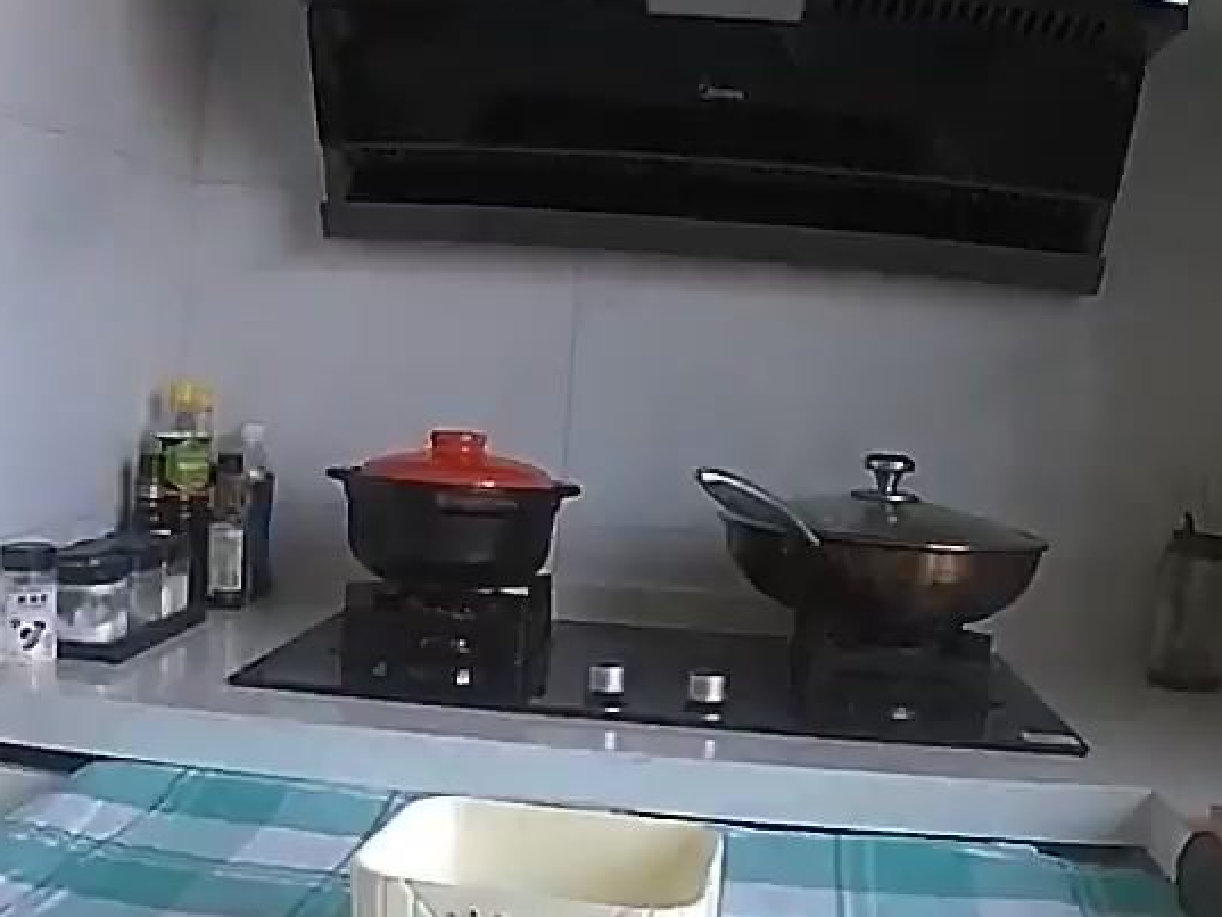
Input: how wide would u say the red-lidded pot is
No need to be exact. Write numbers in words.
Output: Twenty-one centimetres.
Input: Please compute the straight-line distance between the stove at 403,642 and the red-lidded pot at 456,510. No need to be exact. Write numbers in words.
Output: Fourteen centimetres.
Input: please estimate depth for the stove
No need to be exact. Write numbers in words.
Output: One hundred thirty-five centimetres.
